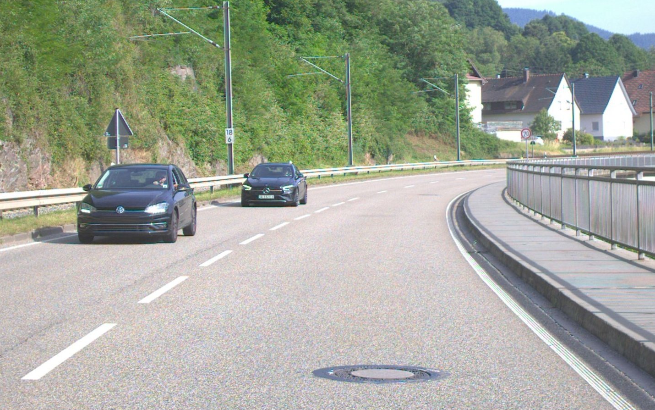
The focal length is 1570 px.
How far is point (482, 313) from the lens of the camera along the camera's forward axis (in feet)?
52.3

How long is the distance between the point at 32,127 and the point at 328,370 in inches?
1863

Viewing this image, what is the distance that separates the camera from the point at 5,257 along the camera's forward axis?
78.1 feet

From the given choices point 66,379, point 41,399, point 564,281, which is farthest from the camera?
point 564,281

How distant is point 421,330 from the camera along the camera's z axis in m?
14.3

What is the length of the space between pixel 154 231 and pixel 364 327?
14804mm

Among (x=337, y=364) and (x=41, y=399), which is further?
(x=337, y=364)

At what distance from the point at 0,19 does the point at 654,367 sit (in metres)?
47.8

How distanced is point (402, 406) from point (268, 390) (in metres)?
1.09

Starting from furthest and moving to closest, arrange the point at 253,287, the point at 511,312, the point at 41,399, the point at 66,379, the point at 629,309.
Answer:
the point at 253,287
the point at 511,312
the point at 629,309
the point at 66,379
the point at 41,399

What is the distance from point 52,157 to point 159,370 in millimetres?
48579

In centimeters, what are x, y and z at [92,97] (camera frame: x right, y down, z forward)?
(-957, -433, 6396)

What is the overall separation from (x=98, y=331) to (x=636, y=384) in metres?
5.07

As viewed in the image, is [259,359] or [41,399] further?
[259,359]

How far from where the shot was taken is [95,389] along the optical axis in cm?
1037

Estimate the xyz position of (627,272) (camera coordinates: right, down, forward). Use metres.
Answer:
(3.58, 0.80, 18.77)

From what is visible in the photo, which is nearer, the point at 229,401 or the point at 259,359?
the point at 229,401

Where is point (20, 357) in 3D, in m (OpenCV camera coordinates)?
(-2.34, 1.16, 12.01)

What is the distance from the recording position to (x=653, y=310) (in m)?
14.3

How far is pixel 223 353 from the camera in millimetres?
12359

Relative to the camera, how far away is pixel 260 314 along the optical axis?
15.4m

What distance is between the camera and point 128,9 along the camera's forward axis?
74.8 meters

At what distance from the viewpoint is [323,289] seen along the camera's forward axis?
18707 millimetres
